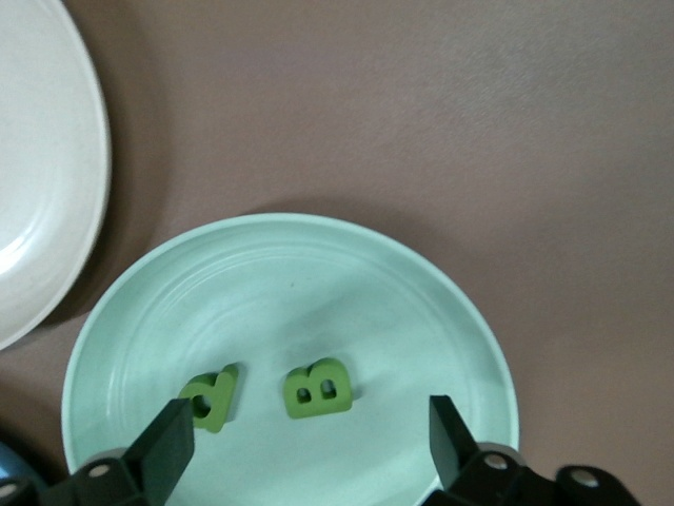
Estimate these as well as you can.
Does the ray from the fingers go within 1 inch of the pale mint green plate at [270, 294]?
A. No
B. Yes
A
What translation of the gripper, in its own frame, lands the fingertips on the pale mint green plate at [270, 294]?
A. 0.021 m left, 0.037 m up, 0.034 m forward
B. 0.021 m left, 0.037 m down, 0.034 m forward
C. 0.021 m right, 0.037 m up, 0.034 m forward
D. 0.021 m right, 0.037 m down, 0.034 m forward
A
